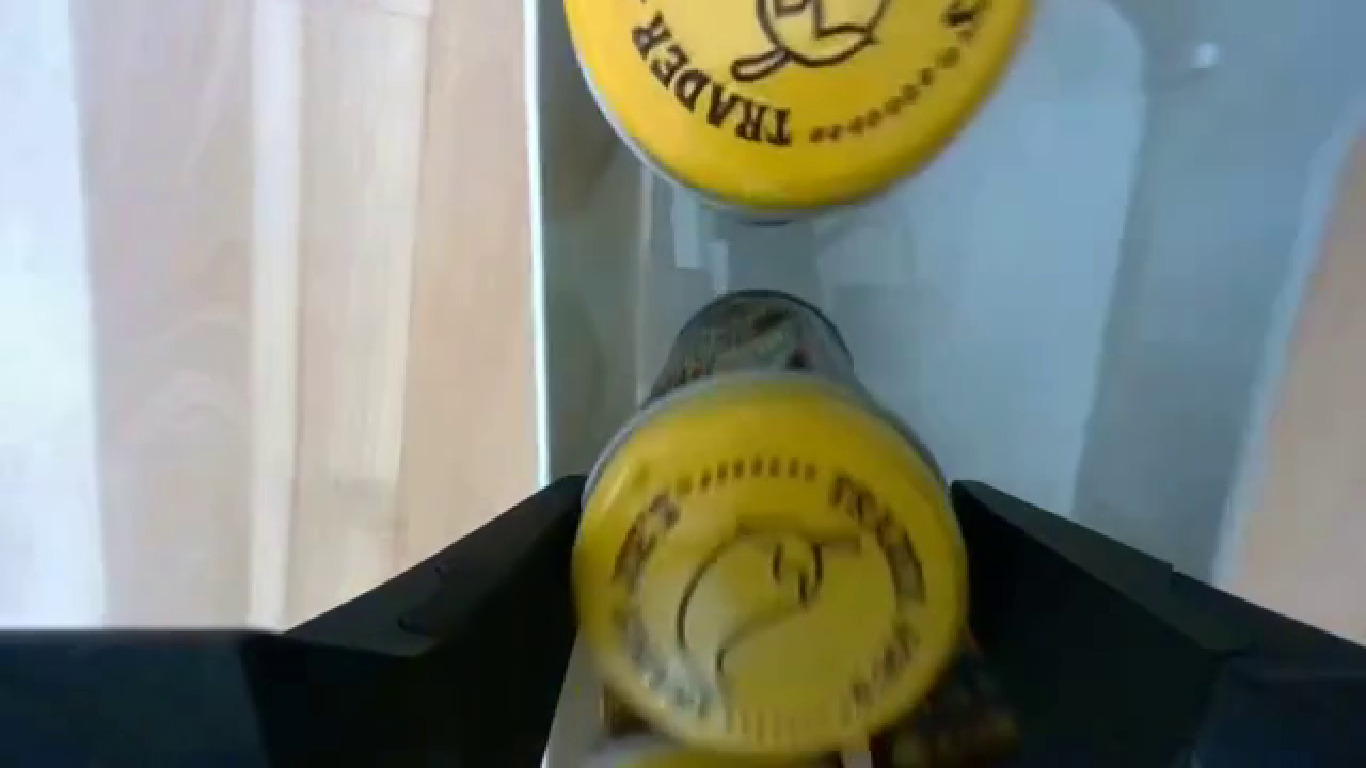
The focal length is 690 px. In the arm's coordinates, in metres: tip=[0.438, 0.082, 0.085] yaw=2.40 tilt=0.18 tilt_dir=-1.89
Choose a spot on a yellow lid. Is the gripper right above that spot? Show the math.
Yellow lid: at (790, 99)
Where the gripper would land: (753, 511)
Offset right in the picture: about 0.003 m
Offset up in the picture: about 0.056 m
Picture right, in the arm's axes = (cos(yaw), sin(yaw)) = (cos(2.40), sin(2.40)) = (-0.737, 0.675)
Picture up, in the arm's axes = (-sin(yaw), cos(yaw)) = (-0.675, -0.737)
Move = offset right * picture right + offset up * picture up = 0.003 * (-0.737, 0.675) + 0.056 * (-0.675, -0.737) = (-0.040, -0.039) m
New position = tip + move = (0.438, 0.082) + (-0.040, -0.039) = (0.398, 0.043) m
Distance to move = sqrt((-0.040)^2 + (-0.039)^2) = 0.056 m
Lined up (within 0.02 m)? 0.056 >= 0.02, so no
